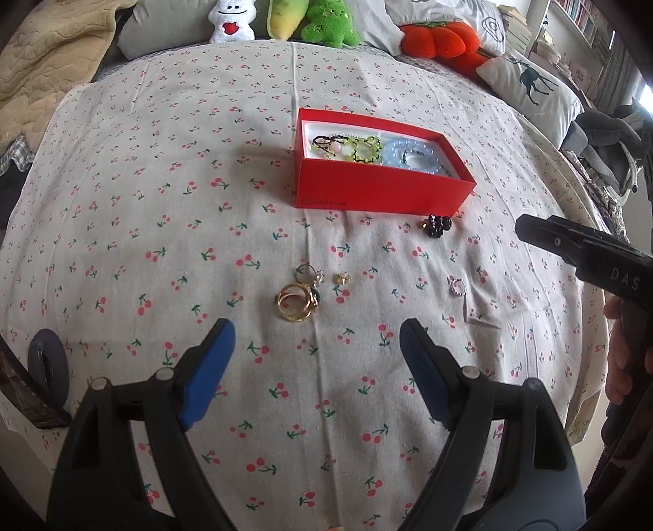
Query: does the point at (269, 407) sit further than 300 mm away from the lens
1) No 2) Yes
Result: 1) No
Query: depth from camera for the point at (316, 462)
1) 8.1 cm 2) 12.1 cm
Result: 2) 12.1 cm
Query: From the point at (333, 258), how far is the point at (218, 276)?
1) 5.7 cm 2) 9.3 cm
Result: 2) 9.3 cm
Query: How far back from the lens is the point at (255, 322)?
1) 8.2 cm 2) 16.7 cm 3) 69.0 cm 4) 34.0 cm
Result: 2) 16.7 cm
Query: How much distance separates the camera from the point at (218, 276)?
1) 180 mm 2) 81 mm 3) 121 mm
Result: 1) 180 mm
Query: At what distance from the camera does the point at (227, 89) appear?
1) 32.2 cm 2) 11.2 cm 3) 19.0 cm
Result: 1) 32.2 cm
